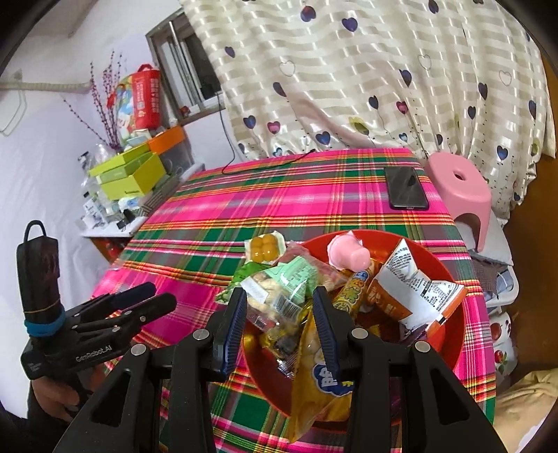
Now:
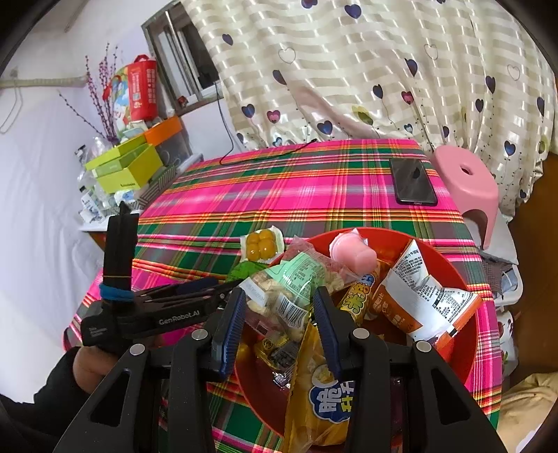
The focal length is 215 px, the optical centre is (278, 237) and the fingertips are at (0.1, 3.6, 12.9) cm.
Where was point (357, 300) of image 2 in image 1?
[352, 292]
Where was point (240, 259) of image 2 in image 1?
[245, 261]
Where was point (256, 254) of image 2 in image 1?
[260, 256]
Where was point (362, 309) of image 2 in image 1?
[358, 300]
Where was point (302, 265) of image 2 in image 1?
[299, 267]
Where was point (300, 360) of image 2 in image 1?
[304, 343]
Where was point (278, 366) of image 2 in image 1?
[282, 354]
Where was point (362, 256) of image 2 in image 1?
[357, 254]
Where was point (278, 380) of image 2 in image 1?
[282, 367]
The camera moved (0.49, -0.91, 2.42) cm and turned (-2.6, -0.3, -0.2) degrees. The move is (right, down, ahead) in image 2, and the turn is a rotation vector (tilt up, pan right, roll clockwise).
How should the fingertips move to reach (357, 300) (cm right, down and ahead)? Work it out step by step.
Same point in image 1: (352, 292)
Lens distortion: small
Corrected for the turn = (352, 292) rotated by (2.6, 0.3, 0.2) degrees = (352, 282)
Disparity in y = 282 - 300 = -18 px
Pixels from centre = 282 - 237 = 45 px
Depth = (focal length × move down - pixels from centre × move ahead) / disparity = (215 × (-0.91) - 45 × 2.42) / (-18) = (-195.65 - 108.9) / (-18) = -304.55 / (-18) = 16.9 cm
Right of the camera ≈ 6.7 cm
Down from the camera ≈ 5.4 cm
Offset = (right, down, depth) - fingertips = (6.7, 5.4, 16.9) - (0.1, 3.6, 12.9) = (6.6, 1.8, 4.0) cm
Is that point where the fingertips would close? no
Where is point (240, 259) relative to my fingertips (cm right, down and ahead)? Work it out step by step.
Same point in image 1: (245, 261)
Lens distortion: small
Corrected for the turn = (245, 261) rotated by (2.6, 0.3, 0.2) degrees = (246, 251)
Disparity in y = 251 - 259 = -8 px, too small to triangulate
Depth by eye ≈ 29.7 cm
Right of the camera ≈ -5.3 cm
Down from the camera ≈ 3.2 cm
Offset = (right, down, depth) - fingertips = (-5.3, 3.2, 29.7) - (0.1, 3.6, 12.9) = (-5.4, -0.4, 16.8) cm
Is that point where the fingertips would close? no
